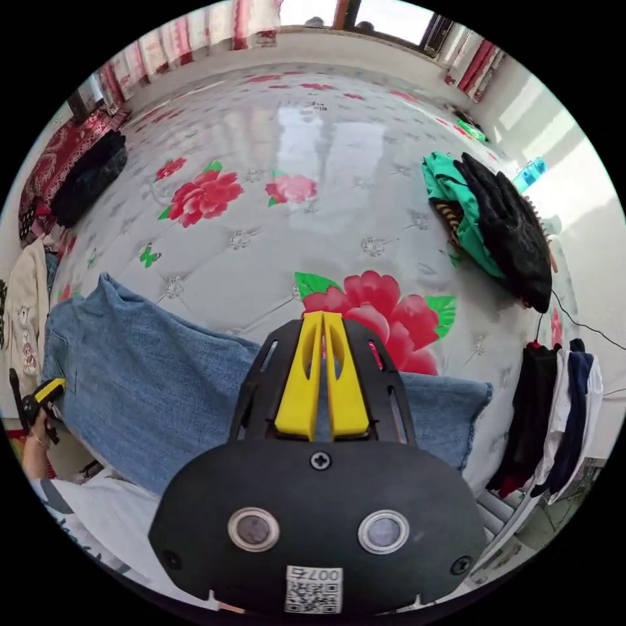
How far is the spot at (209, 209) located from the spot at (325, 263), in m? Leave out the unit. 0.245
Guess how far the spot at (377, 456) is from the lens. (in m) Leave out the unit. 0.045
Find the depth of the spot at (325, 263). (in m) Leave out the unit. 0.273
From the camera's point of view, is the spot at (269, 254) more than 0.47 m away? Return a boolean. False
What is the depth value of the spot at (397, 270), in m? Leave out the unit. 0.281
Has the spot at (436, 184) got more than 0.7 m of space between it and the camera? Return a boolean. False
